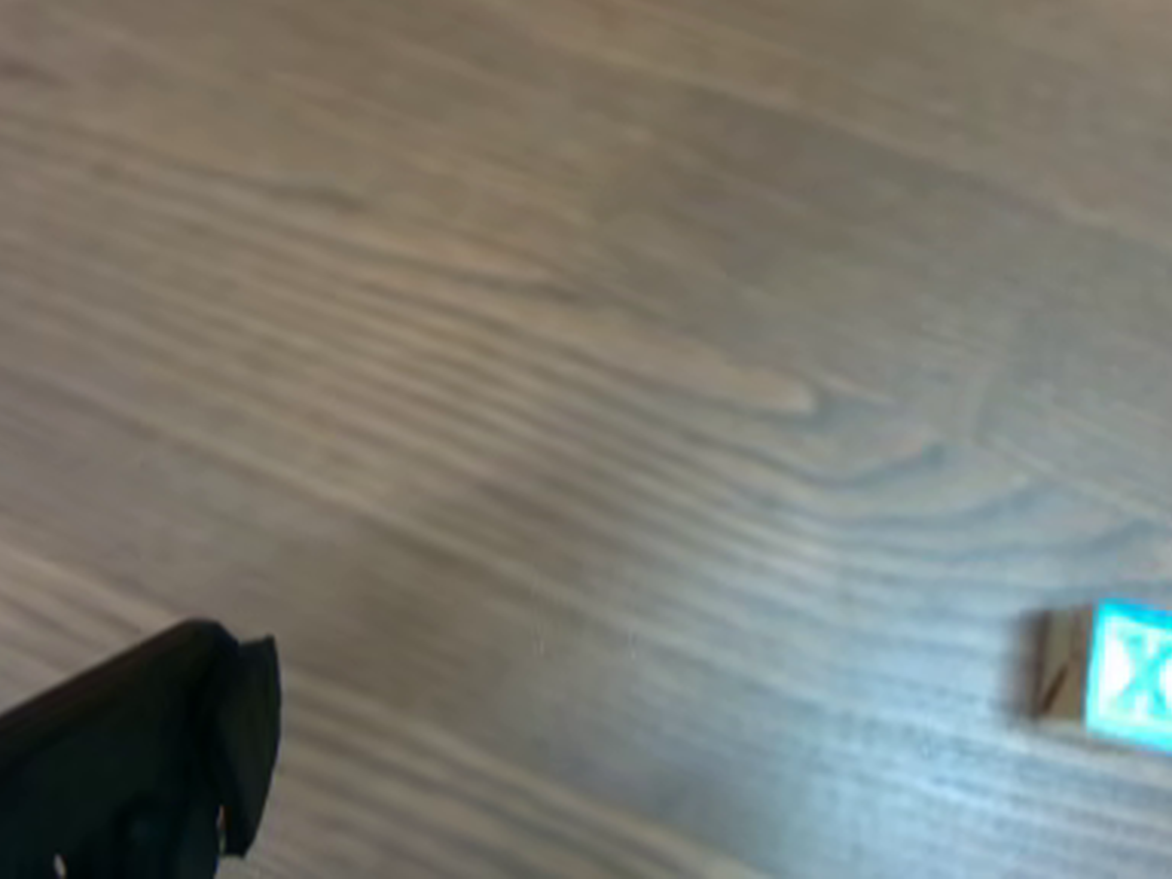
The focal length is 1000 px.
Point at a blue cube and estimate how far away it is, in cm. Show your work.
Pixel: (1124, 654)
Edge pixels: (1119, 740), (1135, 607)
Span in pixels = √((1135 − 1119)² + (740 − 607)²) = 134 px
Physical span ≈ 3.1 cm
Depth = focal length × physical span ÷ span in pixels = 1000 × 3.1 ÷ 134 = 23.1 cm
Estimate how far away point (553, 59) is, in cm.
32.2
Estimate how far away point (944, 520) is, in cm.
27.8
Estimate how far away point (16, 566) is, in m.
0.25
